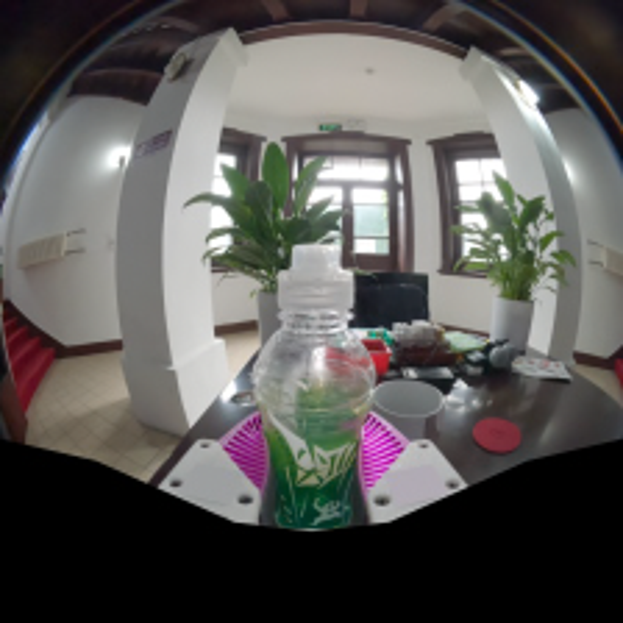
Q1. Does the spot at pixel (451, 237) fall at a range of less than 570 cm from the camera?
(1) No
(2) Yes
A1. (2)

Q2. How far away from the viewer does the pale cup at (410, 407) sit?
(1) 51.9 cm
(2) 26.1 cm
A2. (2)

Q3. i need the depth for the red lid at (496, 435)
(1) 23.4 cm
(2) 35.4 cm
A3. (1)

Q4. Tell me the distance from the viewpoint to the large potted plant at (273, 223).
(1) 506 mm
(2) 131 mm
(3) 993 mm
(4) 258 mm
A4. (1)

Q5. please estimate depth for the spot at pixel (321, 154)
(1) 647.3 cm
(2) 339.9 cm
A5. (2)

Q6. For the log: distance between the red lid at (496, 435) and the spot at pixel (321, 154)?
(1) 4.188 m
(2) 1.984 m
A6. (1)

